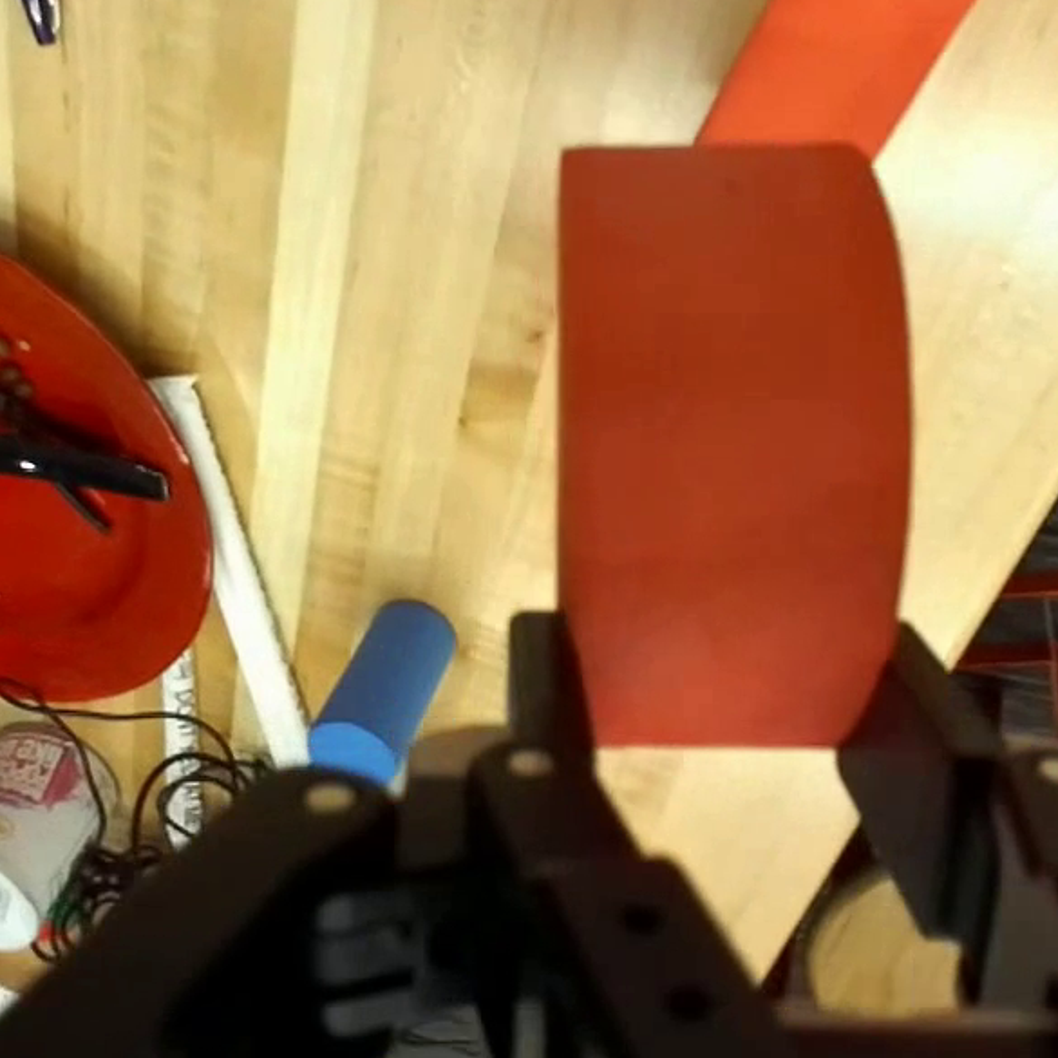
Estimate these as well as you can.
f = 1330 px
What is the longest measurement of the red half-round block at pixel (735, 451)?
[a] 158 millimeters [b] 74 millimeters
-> [b]
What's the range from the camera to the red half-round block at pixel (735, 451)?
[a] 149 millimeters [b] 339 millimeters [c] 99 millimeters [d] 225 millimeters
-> [a]
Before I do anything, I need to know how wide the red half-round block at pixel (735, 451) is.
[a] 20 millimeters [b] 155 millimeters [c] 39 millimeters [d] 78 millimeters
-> [c]
